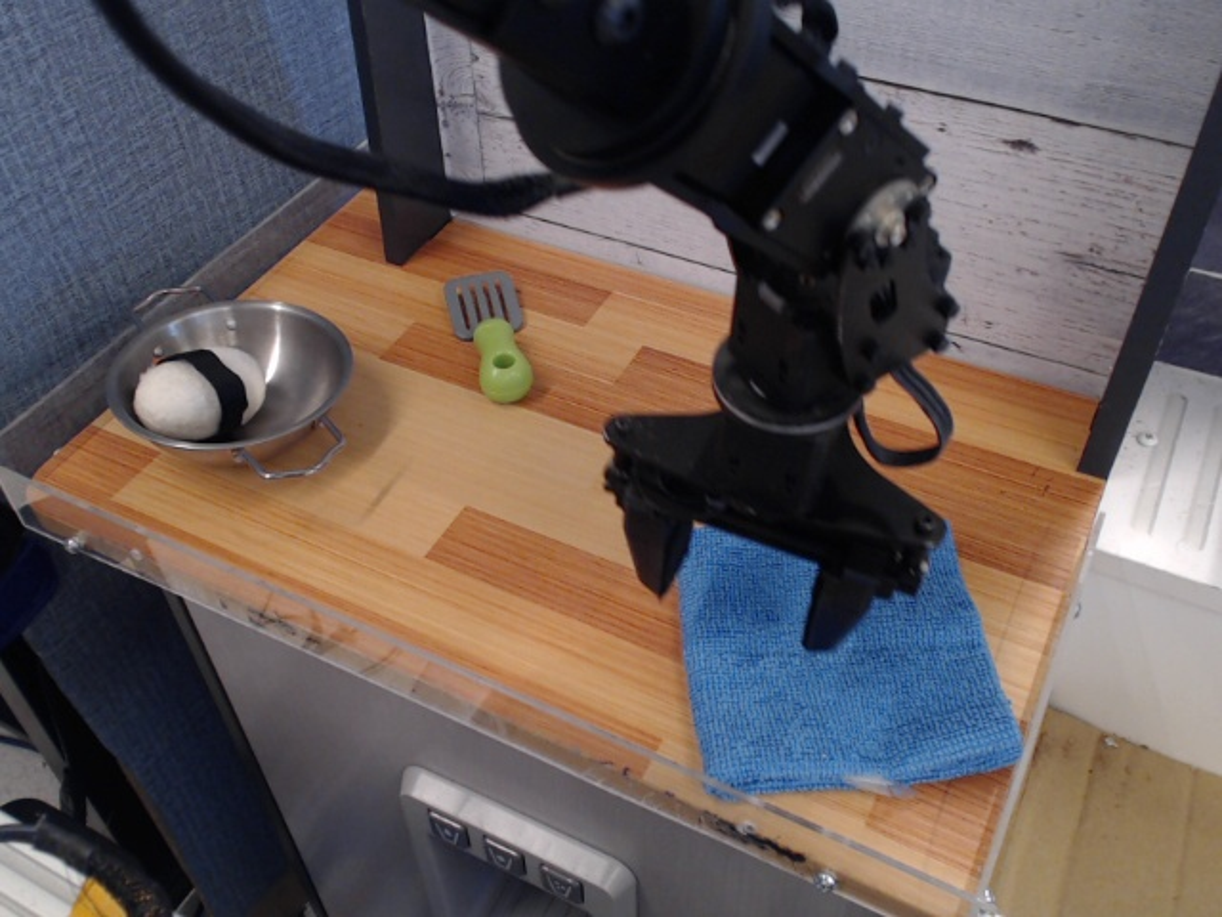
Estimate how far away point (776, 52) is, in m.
0.20
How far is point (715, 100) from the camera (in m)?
0.18
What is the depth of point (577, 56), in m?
0.17
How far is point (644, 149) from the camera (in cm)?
18.5
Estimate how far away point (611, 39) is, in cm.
17.2
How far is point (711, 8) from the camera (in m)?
0.17
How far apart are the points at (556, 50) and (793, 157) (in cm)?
6.8
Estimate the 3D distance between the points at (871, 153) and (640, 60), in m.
0.07
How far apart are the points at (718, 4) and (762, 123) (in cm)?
3.8
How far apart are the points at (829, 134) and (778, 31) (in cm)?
2.4
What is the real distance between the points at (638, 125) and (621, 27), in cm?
1.5
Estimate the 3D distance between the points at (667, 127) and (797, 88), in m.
0.04
